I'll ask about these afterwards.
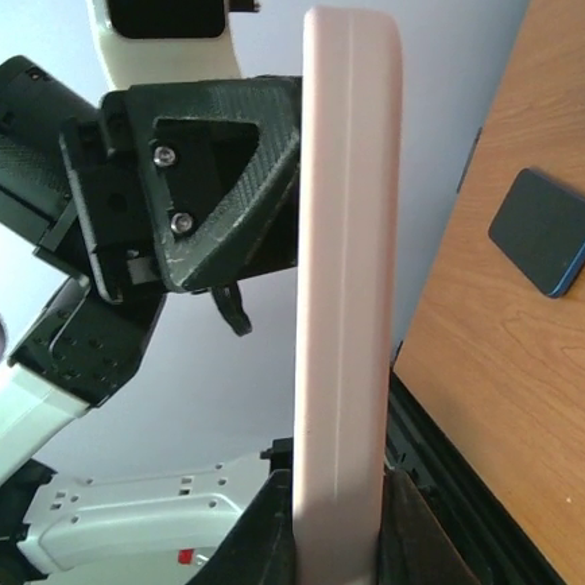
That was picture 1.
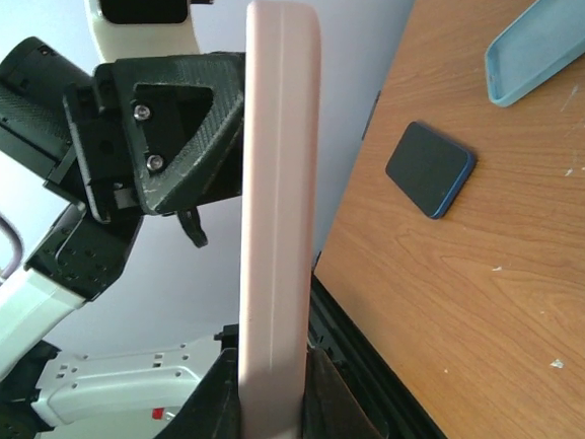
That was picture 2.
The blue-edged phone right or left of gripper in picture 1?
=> right
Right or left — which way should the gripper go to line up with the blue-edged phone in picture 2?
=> right
